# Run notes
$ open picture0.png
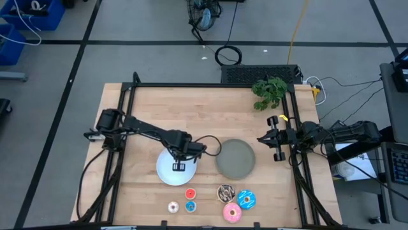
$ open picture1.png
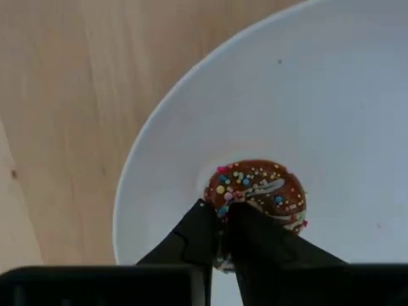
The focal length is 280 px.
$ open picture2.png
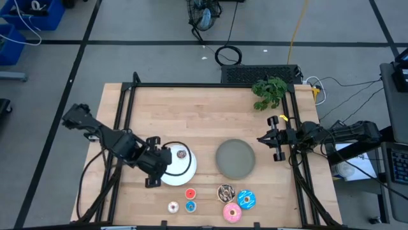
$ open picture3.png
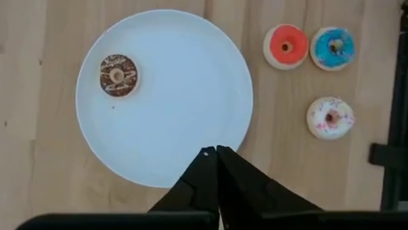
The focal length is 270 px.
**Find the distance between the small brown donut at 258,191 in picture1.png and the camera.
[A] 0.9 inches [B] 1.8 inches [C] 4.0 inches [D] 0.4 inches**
C

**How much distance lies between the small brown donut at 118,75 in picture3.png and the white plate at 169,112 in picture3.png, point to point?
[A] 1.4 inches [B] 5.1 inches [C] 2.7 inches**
C

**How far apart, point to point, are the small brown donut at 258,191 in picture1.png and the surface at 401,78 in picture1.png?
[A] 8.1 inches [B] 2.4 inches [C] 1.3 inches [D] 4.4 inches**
B

